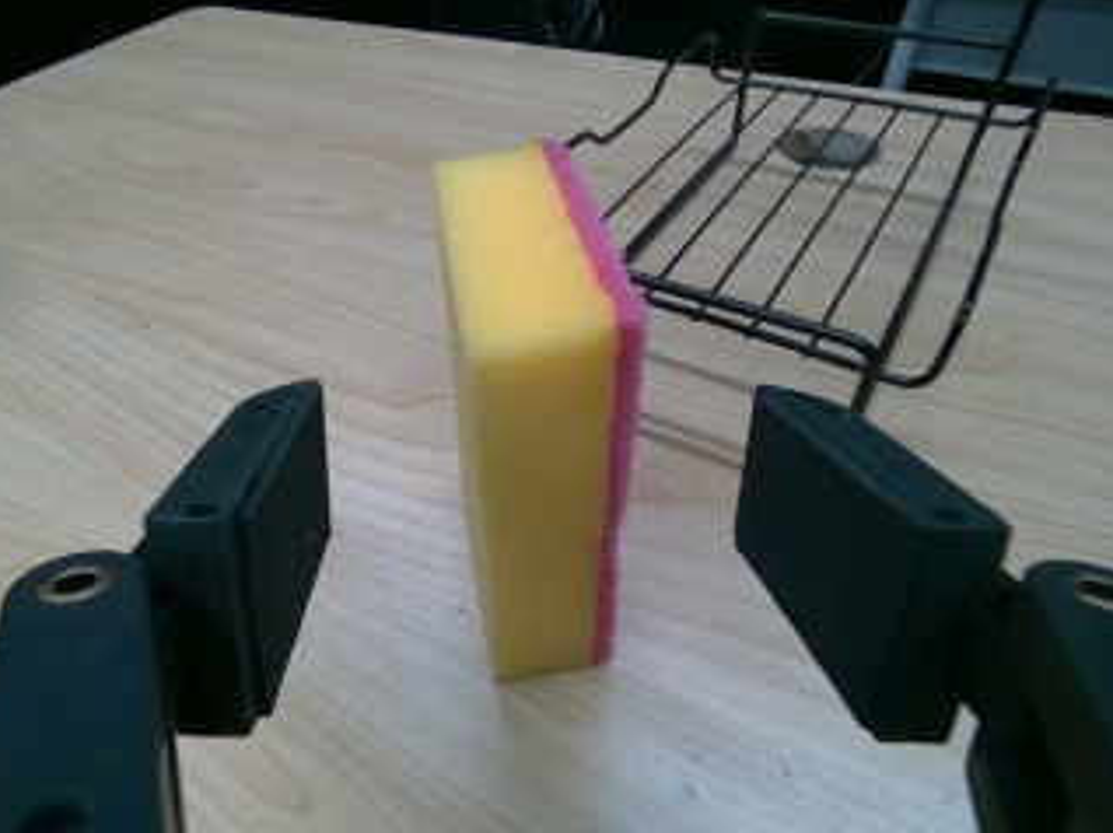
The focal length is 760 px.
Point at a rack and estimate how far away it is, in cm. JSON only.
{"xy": [831, 190], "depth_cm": 35.3}
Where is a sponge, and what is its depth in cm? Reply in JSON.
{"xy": [547, 316], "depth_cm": 12.3}
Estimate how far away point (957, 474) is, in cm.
22.8
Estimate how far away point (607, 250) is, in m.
0.13
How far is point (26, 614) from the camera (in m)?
0.06
